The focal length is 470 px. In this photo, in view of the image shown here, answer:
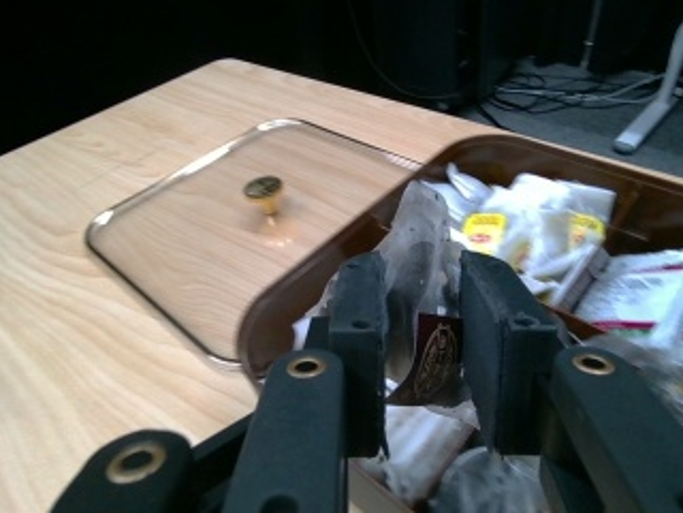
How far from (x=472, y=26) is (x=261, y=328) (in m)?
1.637

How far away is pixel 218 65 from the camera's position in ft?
2.285

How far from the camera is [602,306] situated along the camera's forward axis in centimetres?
25.5

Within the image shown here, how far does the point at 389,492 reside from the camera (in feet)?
0.570

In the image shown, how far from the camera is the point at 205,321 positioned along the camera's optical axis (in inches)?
12.99

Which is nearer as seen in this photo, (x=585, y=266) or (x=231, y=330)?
(x=585, y=266)

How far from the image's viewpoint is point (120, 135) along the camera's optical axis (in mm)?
563

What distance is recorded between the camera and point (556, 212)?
28.1 centimetres

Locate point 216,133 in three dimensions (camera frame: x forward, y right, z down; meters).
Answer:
(0.535, -0.139, -0.138)

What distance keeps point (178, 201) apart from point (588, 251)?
0.351 meters

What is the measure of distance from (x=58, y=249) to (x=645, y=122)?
177.0 cm

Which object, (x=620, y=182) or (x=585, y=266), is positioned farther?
(x=620, y=182)

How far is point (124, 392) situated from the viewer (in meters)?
0.297

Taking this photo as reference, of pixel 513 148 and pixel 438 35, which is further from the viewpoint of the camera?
pixel 438 35

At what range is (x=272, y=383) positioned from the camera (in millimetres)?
66

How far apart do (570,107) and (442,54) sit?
0.577 meters

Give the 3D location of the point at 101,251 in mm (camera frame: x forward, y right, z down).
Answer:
(406, -200, -4)
